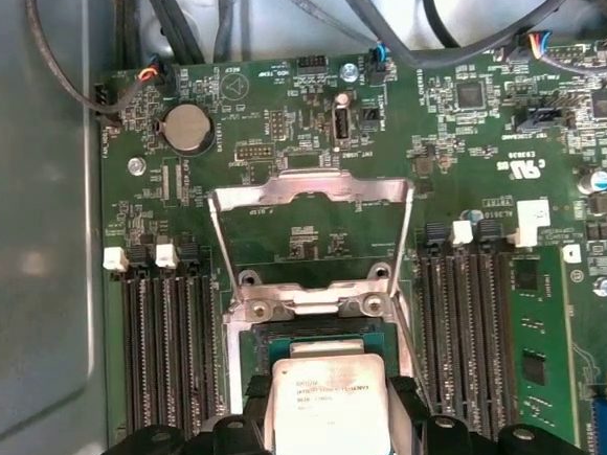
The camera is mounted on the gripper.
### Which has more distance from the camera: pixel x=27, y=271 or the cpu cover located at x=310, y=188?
the cpu cover located at x=310, y=188

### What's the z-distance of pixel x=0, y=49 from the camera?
about 130 millimetres

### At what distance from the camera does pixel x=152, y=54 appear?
about 200 millimetres

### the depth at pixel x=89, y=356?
about 166 millimetres

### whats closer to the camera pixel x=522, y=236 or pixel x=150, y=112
pixel x=522, y=236

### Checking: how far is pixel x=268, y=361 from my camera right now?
about 164 millimetres

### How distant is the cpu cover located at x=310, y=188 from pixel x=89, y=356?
about 113 millimetres

